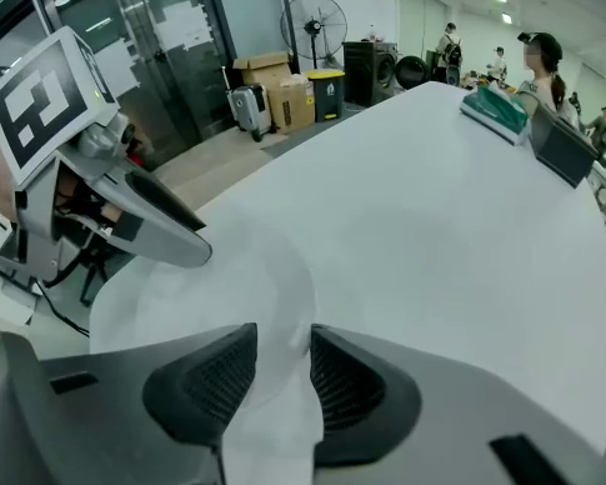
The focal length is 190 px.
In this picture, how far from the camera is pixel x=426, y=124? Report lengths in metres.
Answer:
approx. 0.290 meters
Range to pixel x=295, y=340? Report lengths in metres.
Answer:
approx. 0.124 meters
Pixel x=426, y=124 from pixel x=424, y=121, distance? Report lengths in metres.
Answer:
approx. 0.012 meters
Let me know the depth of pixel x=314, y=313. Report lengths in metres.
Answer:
approx. 0.133 meters
